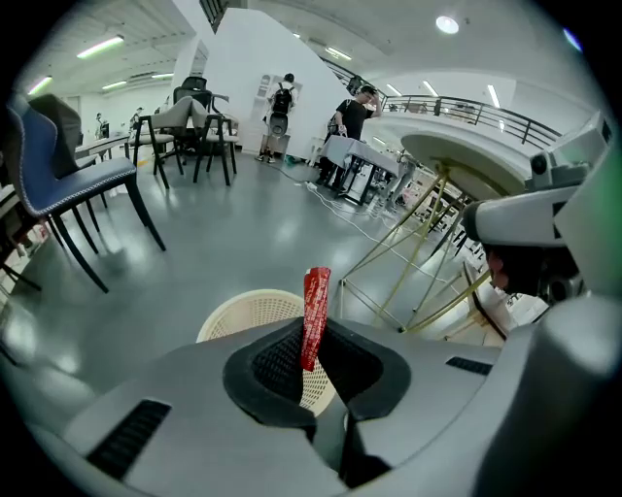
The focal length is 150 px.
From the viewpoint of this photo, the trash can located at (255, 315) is 34.2 cm away.
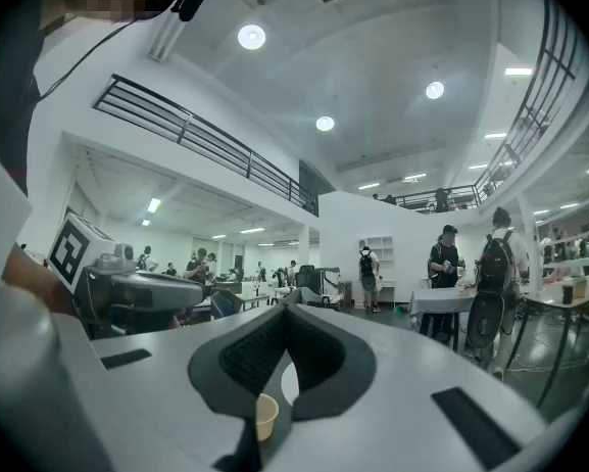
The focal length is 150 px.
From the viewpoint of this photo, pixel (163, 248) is 492.0 cm away.
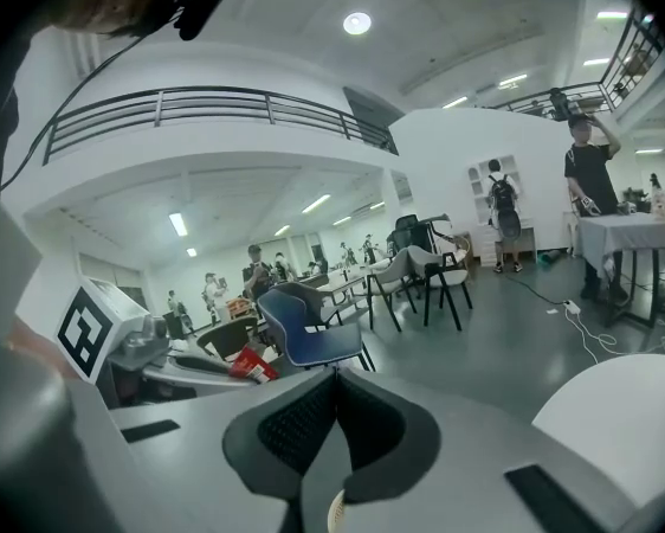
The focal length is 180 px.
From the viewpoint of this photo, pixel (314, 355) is 97.2 cm away.
